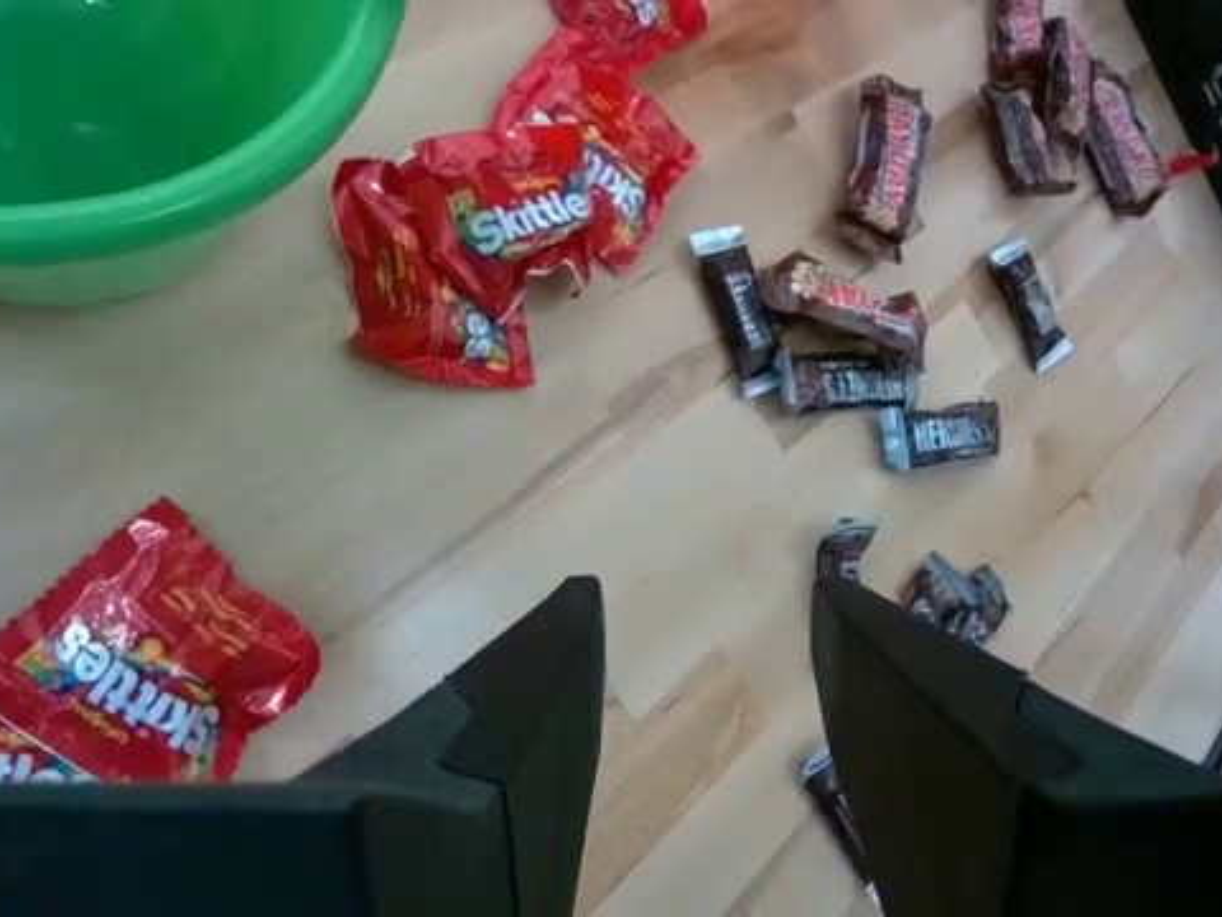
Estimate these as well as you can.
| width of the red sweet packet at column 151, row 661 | 2.9 in |
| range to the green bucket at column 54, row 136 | 10.1 in |
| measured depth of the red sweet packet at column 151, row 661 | 9.5 in |
